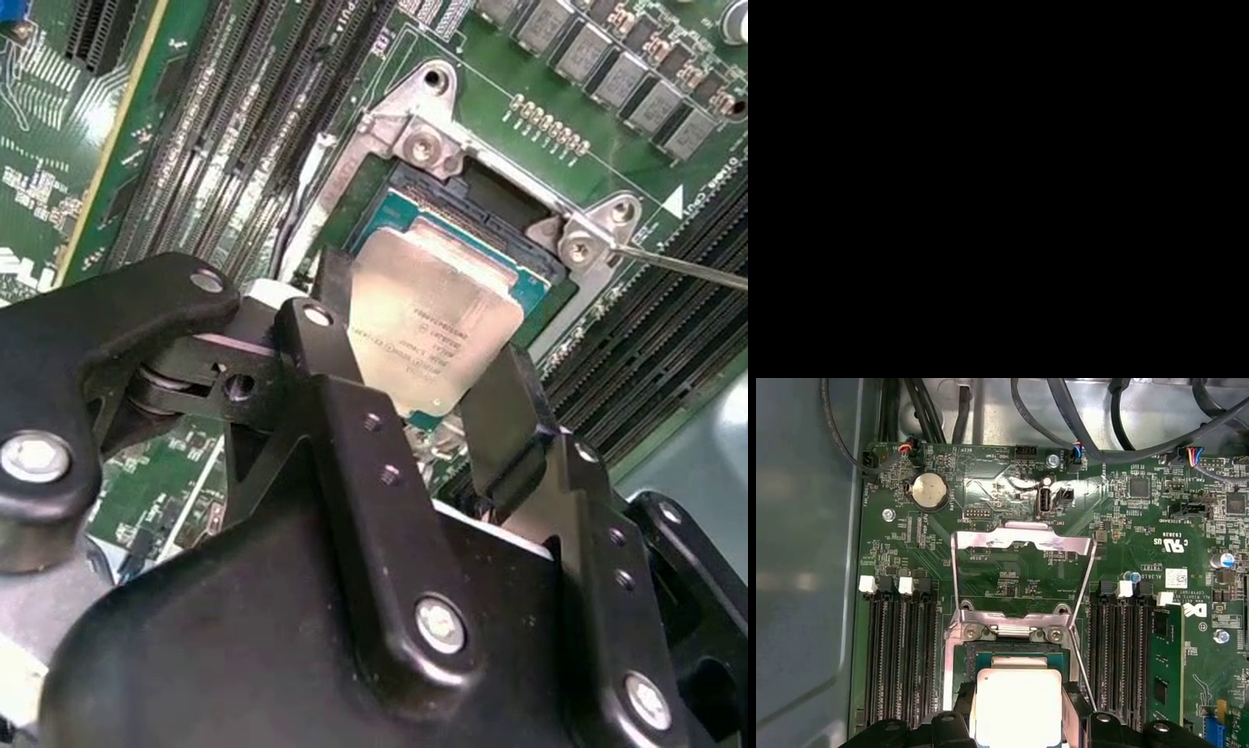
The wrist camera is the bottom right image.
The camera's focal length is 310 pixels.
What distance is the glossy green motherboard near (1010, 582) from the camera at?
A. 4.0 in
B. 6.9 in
B
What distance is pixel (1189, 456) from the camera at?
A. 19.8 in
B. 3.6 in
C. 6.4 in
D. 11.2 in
C
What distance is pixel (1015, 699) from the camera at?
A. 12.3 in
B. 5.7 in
B
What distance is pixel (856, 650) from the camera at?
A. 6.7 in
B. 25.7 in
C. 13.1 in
A
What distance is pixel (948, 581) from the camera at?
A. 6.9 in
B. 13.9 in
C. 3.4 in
A
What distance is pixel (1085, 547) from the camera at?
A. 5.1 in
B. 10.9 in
A
